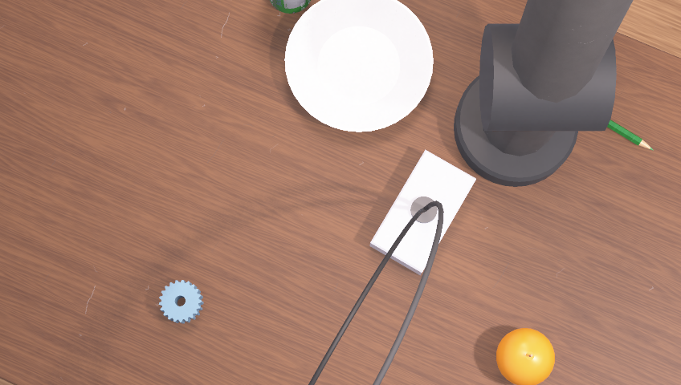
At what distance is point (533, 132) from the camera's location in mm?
1105

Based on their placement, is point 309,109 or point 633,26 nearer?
point 309,109

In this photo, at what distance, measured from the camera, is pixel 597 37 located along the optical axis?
88.8cm

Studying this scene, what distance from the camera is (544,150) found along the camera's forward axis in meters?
1.21

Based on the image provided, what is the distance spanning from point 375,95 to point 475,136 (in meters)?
0.13

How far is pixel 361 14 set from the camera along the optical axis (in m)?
1.27

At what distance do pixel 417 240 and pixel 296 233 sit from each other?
0.456 ft

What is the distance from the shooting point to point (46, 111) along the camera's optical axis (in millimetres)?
1253

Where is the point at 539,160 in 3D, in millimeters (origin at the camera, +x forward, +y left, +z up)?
(1205, -224, 37)

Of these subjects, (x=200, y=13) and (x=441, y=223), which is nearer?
(x=441, y=223)

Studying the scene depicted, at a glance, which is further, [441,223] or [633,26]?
[633,26]

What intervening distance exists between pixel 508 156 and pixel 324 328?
28.5 centimetres

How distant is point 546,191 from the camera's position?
123.4 centimetres

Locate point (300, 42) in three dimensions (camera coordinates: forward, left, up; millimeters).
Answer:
(1252, 47, 175)

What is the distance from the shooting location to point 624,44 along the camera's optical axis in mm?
1269

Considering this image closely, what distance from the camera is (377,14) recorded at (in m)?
1.26

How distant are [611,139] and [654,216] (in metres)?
0.10
